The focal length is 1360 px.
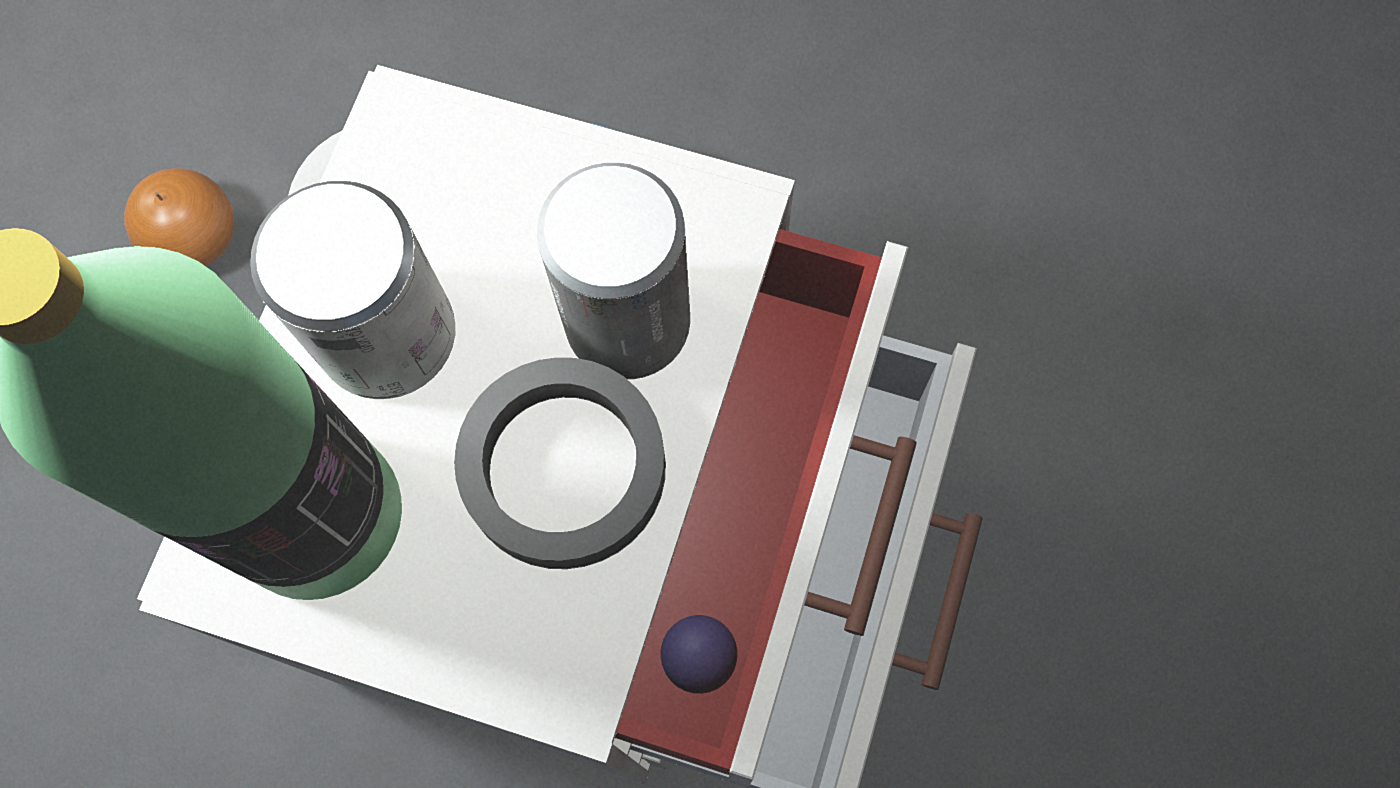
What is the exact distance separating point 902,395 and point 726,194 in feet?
0.851

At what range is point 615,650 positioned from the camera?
2.175 feet

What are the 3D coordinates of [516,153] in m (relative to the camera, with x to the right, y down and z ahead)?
(-0.101, -0.132, 0.746)

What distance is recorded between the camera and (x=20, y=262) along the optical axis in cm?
39.1

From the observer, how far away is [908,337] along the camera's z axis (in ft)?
3.562

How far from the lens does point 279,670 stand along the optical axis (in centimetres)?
101.3

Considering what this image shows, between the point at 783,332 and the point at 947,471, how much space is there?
11.01 inches

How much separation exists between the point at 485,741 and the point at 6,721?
0.357 meters

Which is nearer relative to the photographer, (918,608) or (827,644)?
(827,644)

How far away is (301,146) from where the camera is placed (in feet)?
3.758

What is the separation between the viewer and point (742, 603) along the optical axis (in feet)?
2.562

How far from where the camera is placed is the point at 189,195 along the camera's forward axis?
105.4cm

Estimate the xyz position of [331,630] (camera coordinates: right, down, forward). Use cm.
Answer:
(-18.2, 11.7, 66.8)

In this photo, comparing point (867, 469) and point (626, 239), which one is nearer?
point (626, 239)

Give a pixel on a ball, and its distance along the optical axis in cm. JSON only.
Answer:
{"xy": [699, 654], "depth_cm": 73.0}

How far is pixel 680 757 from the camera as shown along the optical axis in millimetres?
730

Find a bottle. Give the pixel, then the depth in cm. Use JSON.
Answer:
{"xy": [187, 416], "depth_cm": 44.5}

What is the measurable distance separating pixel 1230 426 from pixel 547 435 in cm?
61.2
